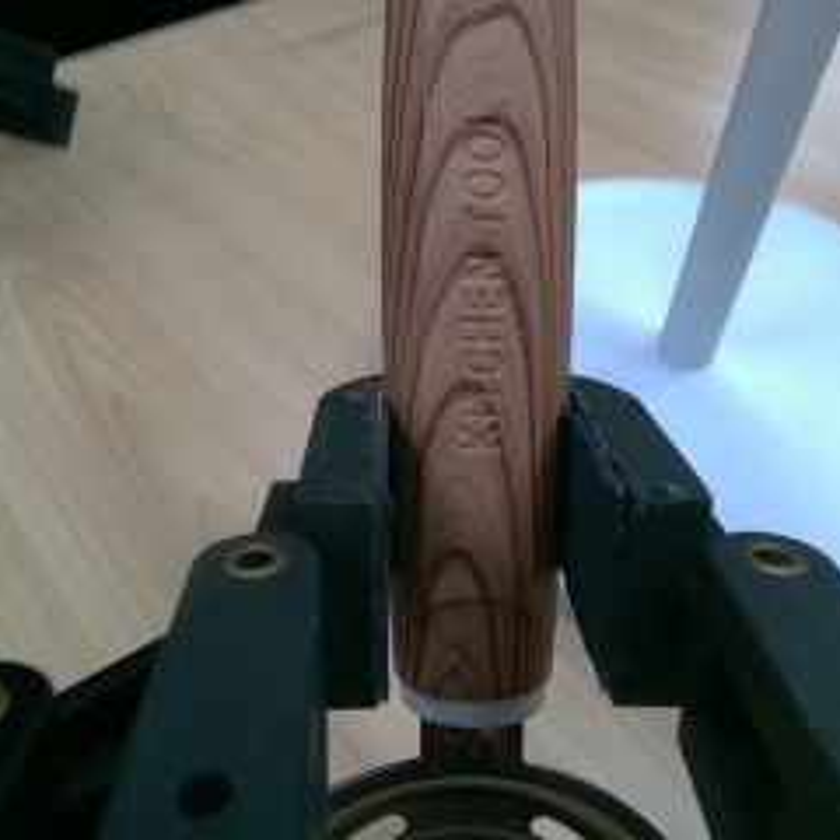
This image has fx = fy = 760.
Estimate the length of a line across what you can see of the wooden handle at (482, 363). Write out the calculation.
Real size ~ 2.2 cm
Endpoints: (386, 363), (568, 363)
Size in the image = 568 - 386 = 182 px
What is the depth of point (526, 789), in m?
0.09
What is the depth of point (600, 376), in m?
0.26
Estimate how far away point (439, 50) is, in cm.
8.4
